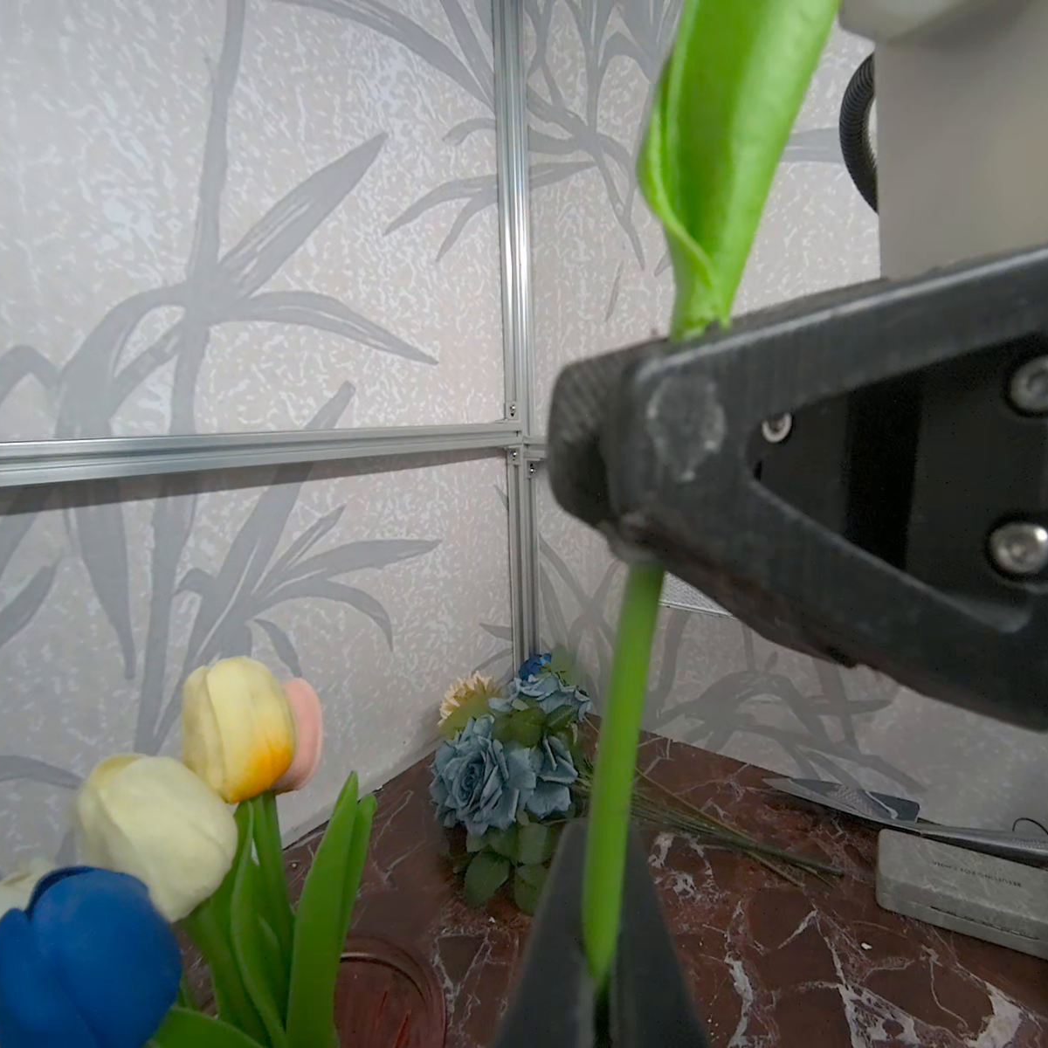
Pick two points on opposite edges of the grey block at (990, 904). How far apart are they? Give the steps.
Physical size ≈ 6.9 cm
Opposite edges: (980, 938), (1004, 860)
Size in pixels = √((1004 − 980)² + (938 − 860)²) = 82 px
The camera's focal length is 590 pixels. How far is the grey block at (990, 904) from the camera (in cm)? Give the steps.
Distance = focal length × physical size ÷ size in pixels = 590 × 6.9 ÷ 82 = 49.6 cm
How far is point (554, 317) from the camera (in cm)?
87.3
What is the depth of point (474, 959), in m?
0.481
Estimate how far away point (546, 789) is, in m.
0.588
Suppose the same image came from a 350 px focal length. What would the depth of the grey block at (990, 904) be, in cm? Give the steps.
Distance = focal length × physical size ÷ size in pixels = 350 × 6.9 ÷ 82 = 29.5 cm
